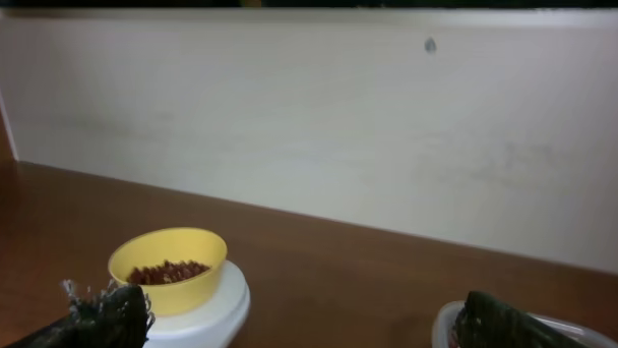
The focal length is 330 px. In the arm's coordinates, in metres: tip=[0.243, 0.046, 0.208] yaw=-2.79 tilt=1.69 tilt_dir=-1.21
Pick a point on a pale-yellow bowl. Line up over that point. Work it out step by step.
Pale-yellow bowl: pixel (175, 244)
Where the gripper would land: below the image
Error right in the image ~ -0.160 m
Error up in the image ~ 0.288 m
Image right, in the arm's axes = (cos(yaw), sin(yaw)) = (cos(-2.79), sin(-2.79)) = (-0.939, -0.344)
Image up, in the arm's axes = (-sin(yaw), cos(yaw)) = (0.344, -0.939)
Move = error right * image right + error up * image up = -0.160 * (-0.939, -0.344) + 0.288 * (0.344, -0.939) = (0.249, -0.215) m
Goal = tip + move = (0.243, 0.046) + (0.249, -0.215) = (0.492, -0.169) m
Length of the move = sqrt(0.249**2 + (-0.215)**2) = 0.329 m
Lined up already (within 0.02 m)? 0.329 >= 0.02, so no
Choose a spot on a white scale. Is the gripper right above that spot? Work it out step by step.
White scale: pixel (191, 336)
Where the gripper would land: below the image
Error right in the image ~ -0.106 m
Error up in the image ~ 0.182 m
Image right, in the arm's axes = (cos(yaw), sin(yaw)) = (cos(-2.79), sin(-2.79)) = (-0.939, -0.344)
Image up, in the arm's axes = (-sin(yaw), cos(yaw)) = (0.344, -0.939)
Move = error right * image right + error up * image up = -0.106 * (-0.939, -0.344) + 0.182 * (0.344, -0.939) = (0.162, -0.134) m
Goal = tip + move = (0.243, 0.046) + (0.162, -0.134) = (0.405, -0.088) m
Length of the move = sqrt(0.162**2 + (-0.134)**2) = 0.210 m
Lined up (within 0.02 m)? 0.210 >= 0.02, so no
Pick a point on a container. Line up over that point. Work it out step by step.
Container: pixel (442, 324)
Where the gripper would land: below the image
Error right in the image ~ 0.130 m
Error up in the image ~ 0.166 m
Image right, in the arm's axes = (cos(yaw), sin(yaw)) = (cos(-2.79), sin(-2.79)) = (-0.939, -0.344)
Image up, in the arm's axes = (-sin(yaw), cos(yaw)) = (0.344, -0.939)
Move = error right * image right + error up * image up = 0.130 * (-0.939, -0.344) + 0.166 * (0.344, -0.939) = (-0.065, -0.201) m
Goal = tip + move = (0.243, 0.046) + (-0.065, -0.201) = (0.178, -0.155) m
Length of the move = sqrt((-0.065)**2 + (-0.201)**2) = 0.211 m
Lined up already (within 0.02 m)? 0.211 >= 0.02, so no
